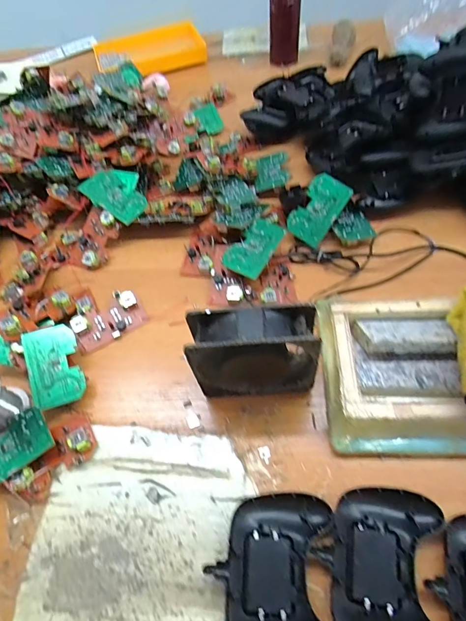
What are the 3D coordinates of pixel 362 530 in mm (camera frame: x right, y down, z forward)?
(114, 194, 326)

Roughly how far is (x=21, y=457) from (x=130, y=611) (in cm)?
17.7

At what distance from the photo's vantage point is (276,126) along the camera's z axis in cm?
64.3

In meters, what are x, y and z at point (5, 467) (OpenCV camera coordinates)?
(-0.229, 0.158, 0.373)

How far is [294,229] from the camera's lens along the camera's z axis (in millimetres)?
523

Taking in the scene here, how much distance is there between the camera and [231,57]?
0.860m

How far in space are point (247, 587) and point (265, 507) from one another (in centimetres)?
6.1

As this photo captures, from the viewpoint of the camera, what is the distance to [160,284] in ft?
1.691

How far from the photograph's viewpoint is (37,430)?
0.385 meters

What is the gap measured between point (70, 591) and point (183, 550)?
104mm

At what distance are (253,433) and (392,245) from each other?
0.318 meters

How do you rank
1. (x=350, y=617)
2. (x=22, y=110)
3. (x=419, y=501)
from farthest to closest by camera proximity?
(x=22, y=110) > (x=419, y=501) > (x=350, y=617)

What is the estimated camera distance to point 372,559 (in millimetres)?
315

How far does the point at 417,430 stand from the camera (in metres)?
0.353

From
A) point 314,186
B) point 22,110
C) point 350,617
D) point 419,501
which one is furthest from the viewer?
point 22,110

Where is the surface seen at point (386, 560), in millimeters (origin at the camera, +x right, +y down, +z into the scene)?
(129, 211, 314)

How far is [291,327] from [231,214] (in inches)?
9.93

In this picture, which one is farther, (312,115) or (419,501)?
(312,115)

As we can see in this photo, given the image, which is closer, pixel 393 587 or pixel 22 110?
pixel 393 587

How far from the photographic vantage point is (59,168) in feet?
1.882

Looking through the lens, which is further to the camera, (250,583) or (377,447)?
(377,447)

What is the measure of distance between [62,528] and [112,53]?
980mm

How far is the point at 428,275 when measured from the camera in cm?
49.5
